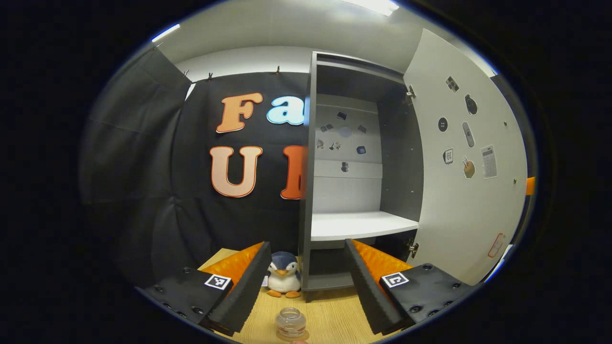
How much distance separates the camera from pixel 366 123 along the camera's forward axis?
0.68 metres

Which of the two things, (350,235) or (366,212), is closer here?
(350,235)

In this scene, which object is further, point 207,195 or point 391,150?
point 207,195

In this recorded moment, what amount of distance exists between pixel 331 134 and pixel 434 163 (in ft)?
1.50

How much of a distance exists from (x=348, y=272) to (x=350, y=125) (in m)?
0.70

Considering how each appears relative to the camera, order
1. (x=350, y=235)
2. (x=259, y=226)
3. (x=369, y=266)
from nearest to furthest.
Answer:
(x=369, y=266), (x=350, y=235), (x=259, y=226)

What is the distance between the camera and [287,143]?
0.82 meters

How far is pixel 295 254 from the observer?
2.461 ft

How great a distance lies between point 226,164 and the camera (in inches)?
30.59

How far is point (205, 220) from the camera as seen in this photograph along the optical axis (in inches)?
30.26

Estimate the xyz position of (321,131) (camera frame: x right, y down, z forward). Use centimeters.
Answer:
(7.4, -22.1, 66.0)

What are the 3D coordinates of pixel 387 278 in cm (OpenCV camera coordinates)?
(5.1, 7.3, 6.3)

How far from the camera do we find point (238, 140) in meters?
0.81

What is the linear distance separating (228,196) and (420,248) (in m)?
0.90

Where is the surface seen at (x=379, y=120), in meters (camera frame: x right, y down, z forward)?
(0.385, -0.321, 0.678)

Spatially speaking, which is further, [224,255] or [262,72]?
[262,72]

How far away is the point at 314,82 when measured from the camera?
0.35 metres

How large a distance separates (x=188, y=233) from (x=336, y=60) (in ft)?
4.11

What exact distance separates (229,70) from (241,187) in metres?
1.07

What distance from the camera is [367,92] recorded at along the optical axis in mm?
584

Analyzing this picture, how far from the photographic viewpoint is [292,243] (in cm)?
75.2

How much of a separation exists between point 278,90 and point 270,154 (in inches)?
21.02

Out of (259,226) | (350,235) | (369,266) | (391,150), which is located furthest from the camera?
(259,226)
